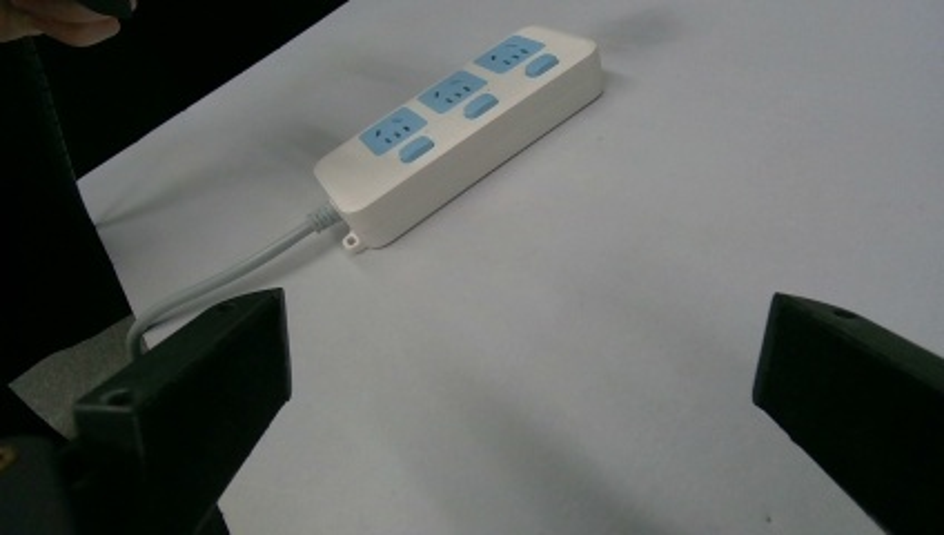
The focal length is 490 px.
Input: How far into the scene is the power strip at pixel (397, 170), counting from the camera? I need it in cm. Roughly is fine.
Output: 25
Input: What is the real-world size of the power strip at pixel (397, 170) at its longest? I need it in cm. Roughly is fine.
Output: 16
